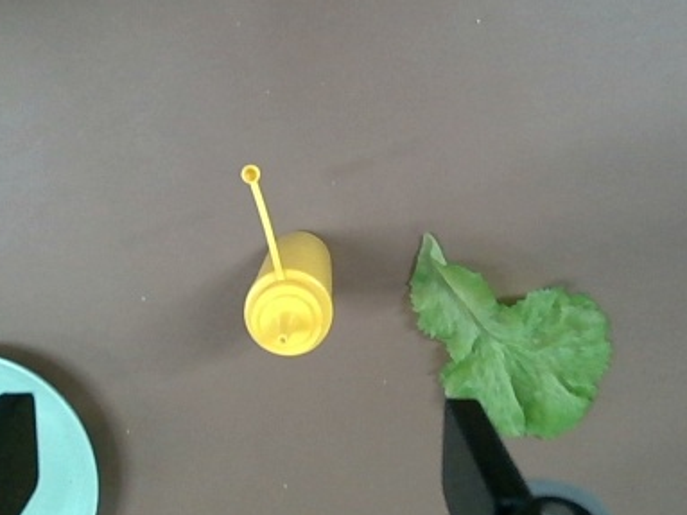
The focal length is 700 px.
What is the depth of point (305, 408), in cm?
51.5
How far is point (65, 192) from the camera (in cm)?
51.7
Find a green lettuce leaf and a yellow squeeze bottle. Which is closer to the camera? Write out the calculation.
Green lettuce leaf: pixel (531, 356), depth ≈ 49.2 cm
Yellow squeeze bottle: pixel (289, 311), depth ≈ 35.8 cm
Depths: 35.8 < 49.2
Closer to the camera: yellow squeeze bottle
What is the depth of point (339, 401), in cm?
51.4
